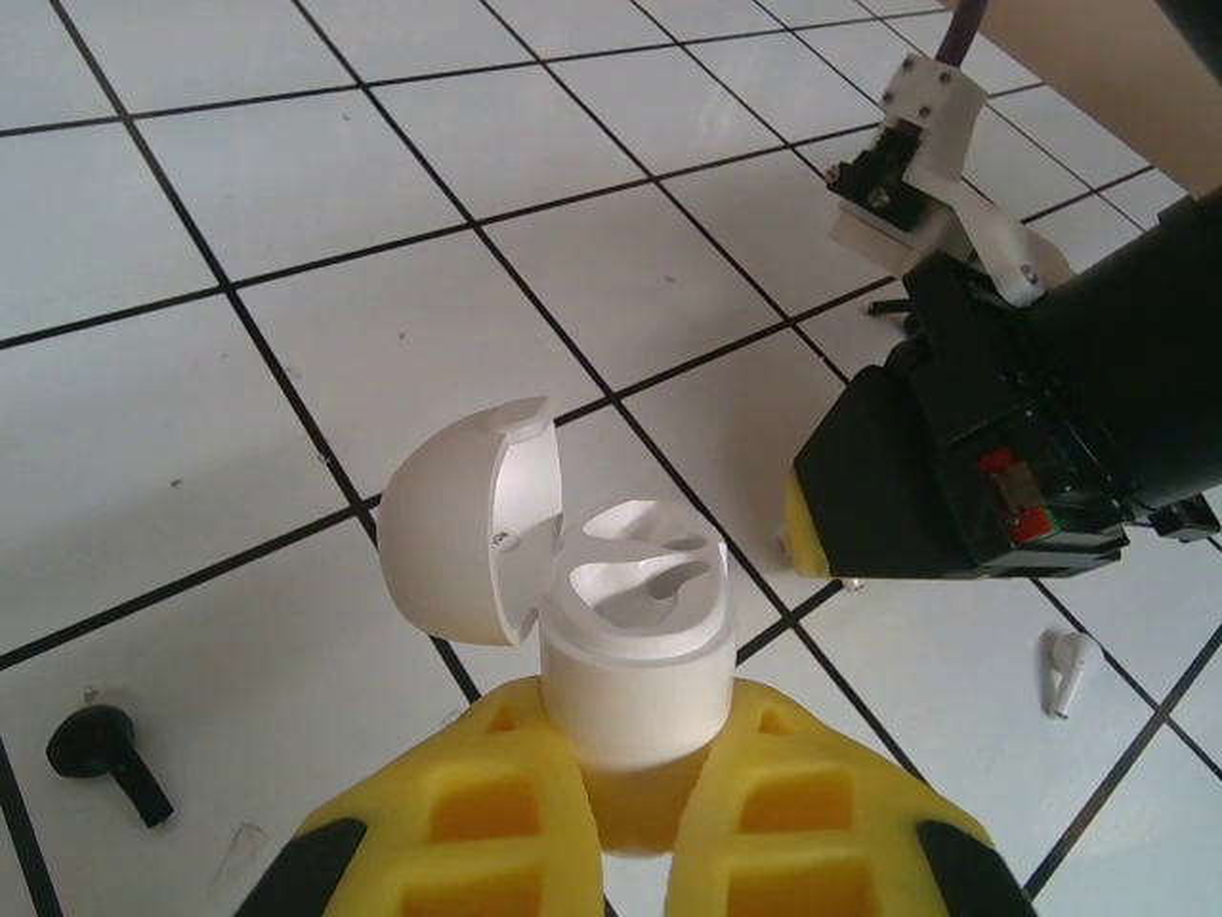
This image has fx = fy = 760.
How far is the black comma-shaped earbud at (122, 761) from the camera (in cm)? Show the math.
True span ≈ 2.6 cm
Edges: (59, 724), (158, 782)
Apparent span = √((158 − 59)² + (782 − 724)²) = 115 px
Depth = focal length × true span ÷ apparent span = 760 × 2.6 ÷ 115 = 17.2 cm
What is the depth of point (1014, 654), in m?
0.261
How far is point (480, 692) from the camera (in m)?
0.207
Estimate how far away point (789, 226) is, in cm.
36.9
